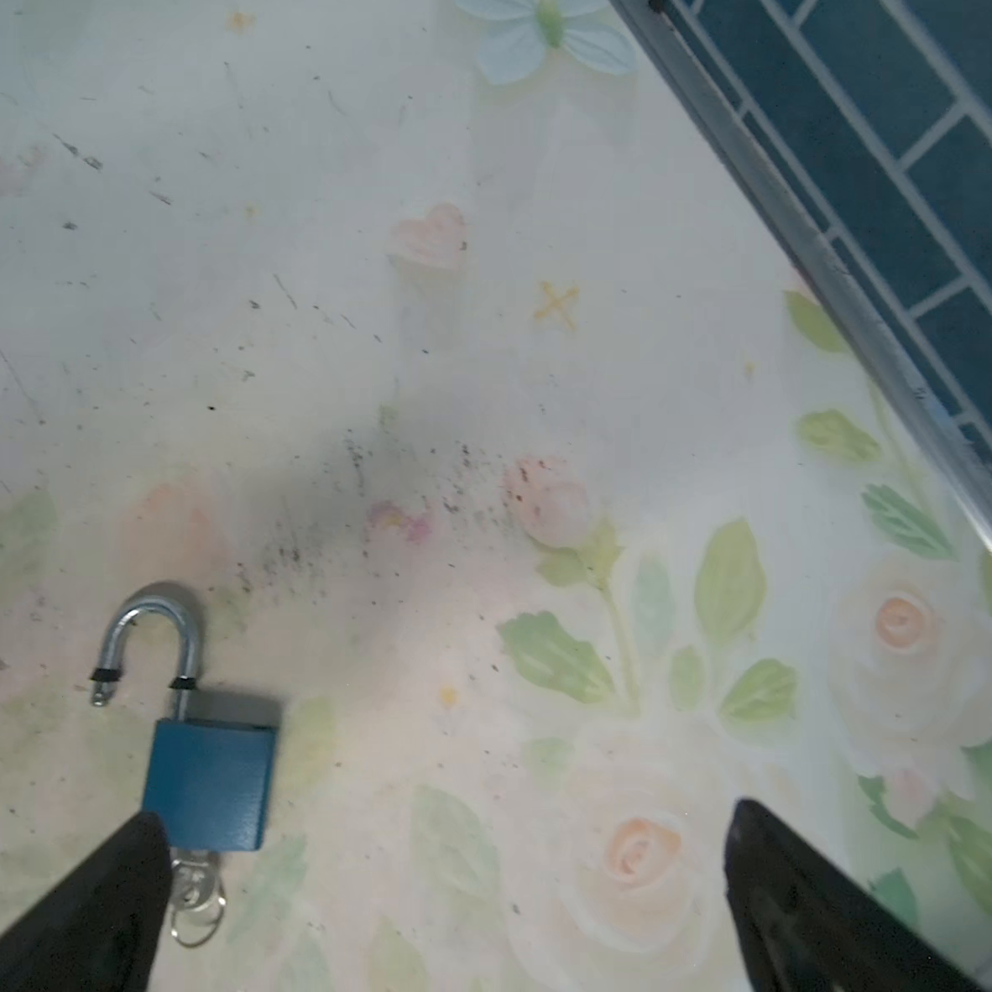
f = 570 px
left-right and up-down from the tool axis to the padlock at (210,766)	8.2 cm to the left, 8.4 cm down
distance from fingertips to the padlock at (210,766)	14.6 cm
